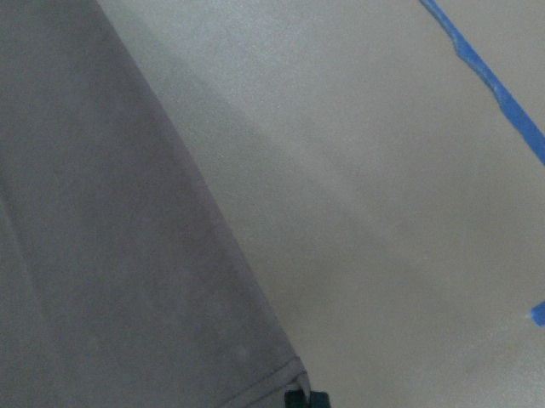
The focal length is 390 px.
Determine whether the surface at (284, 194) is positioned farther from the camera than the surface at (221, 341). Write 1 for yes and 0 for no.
1
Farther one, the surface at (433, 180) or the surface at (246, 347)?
the surface at (433, 180)
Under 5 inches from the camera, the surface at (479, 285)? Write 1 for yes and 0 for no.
0
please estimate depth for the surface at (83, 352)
7.9 inches
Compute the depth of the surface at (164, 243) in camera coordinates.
7.8 inches
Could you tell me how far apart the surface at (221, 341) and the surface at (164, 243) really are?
2.2 inches
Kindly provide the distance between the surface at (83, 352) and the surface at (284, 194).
5.3 inches
